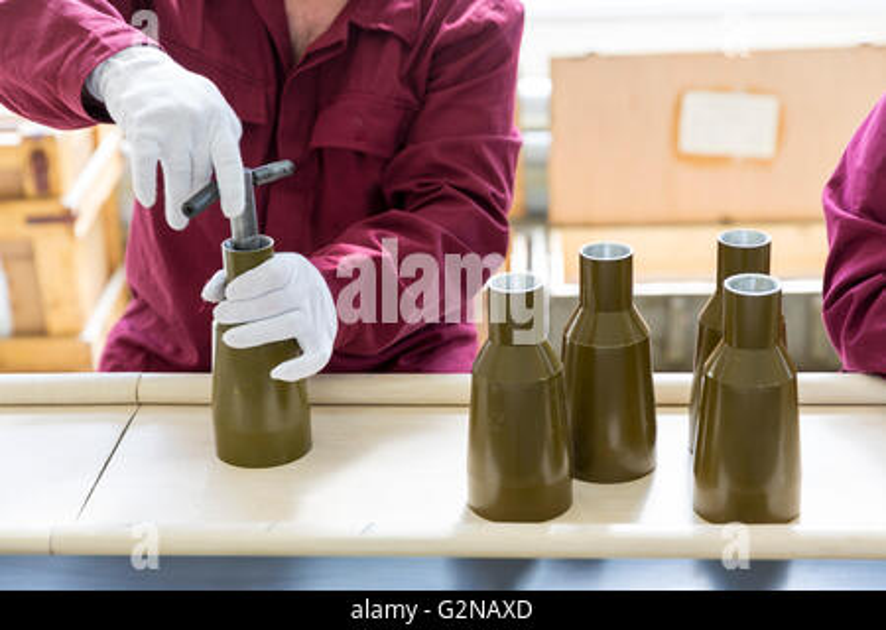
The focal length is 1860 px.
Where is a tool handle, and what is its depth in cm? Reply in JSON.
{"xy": [256, 180], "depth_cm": 150.6}
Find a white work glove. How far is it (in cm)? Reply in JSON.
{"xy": [172, 128], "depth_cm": 154.2}
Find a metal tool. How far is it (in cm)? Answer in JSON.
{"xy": [249, 211], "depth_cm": 150.3}
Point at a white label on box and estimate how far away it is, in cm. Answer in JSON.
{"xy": [729, 125], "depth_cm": 286.0}
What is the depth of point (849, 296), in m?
1.708
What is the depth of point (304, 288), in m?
1.540
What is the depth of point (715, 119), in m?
2.862
